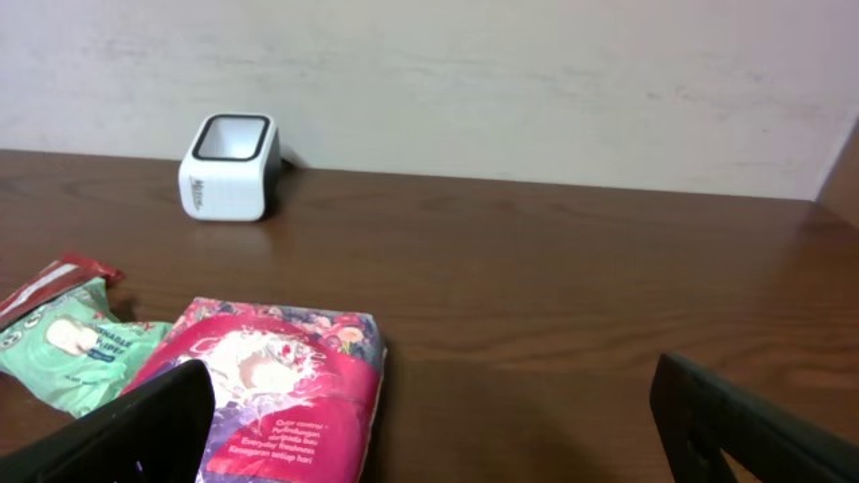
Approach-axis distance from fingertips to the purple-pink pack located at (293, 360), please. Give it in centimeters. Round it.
Roughly 11 cm
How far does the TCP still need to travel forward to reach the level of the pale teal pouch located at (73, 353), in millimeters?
Roughly 133 mm
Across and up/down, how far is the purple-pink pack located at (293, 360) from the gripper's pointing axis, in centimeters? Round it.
Left by 7 cm, down by 8 cm
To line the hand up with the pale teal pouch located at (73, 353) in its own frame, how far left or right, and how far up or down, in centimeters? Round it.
Left by 21 cm, down by 10 cm
